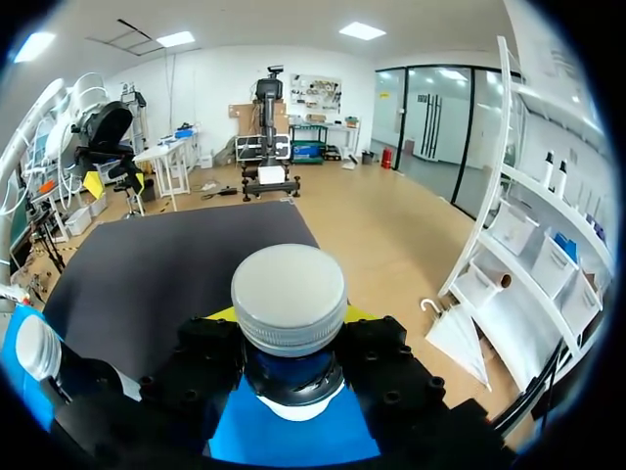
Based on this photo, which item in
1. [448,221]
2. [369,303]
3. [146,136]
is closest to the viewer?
[369,303]

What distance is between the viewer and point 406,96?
9.834 feet

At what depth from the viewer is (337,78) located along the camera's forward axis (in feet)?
11.279

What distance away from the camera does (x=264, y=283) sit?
0.076 m

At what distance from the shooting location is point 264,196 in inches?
96.20

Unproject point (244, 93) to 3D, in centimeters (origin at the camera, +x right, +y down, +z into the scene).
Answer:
(-109.2, -256.6, 319.5)

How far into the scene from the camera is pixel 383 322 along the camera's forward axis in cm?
8.6

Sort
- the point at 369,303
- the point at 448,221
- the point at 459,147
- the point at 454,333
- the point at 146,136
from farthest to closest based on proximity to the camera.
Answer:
the point at 146,136 → the point at 459,147 → the point at 448,221 → the point at 369,303 → the point at 454,333

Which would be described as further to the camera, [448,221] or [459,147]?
[459,147]

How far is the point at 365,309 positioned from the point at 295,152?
125.64 inches

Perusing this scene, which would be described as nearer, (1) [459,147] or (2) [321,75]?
(1) [459,147]

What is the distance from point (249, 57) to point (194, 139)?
1.926m

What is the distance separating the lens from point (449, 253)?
1639 millimetres

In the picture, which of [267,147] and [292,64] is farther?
[292,64]

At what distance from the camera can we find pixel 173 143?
1948 mm

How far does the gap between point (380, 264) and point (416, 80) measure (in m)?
3.541

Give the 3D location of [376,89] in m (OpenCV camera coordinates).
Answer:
(1.681, -3.167, 3.693)

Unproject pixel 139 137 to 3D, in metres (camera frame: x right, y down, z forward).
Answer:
(-3.157, -1.783, 2.797)

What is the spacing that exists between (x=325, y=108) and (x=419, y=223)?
3.091m

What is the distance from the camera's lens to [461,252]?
1.648 meters

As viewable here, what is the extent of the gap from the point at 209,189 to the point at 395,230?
2375 mm

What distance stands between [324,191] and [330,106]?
7.811 feet

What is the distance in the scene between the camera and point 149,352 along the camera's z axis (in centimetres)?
19.4
